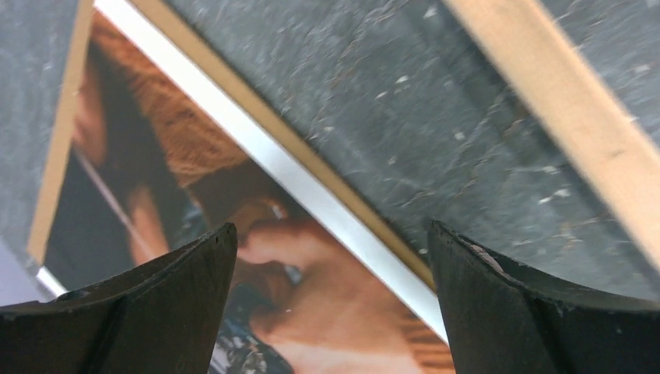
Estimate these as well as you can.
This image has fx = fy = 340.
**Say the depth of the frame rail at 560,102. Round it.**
12 cm

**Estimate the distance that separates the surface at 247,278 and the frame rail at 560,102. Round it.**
19 cm

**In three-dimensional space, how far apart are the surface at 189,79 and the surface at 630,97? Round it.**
19 cm

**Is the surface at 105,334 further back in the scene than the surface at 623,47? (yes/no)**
no

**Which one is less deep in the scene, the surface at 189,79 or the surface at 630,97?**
the surface at 630,97

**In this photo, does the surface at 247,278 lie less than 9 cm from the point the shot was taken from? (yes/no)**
no

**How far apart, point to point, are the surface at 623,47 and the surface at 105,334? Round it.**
16 cm

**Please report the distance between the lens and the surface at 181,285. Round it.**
9 cm

